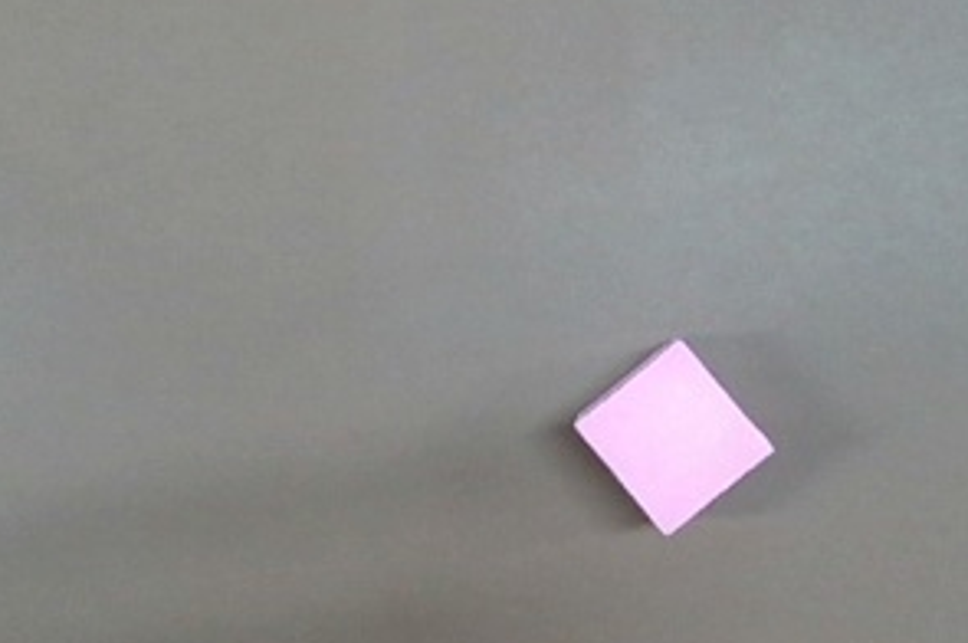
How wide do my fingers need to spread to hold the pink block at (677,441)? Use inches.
Around 2.3 inches.
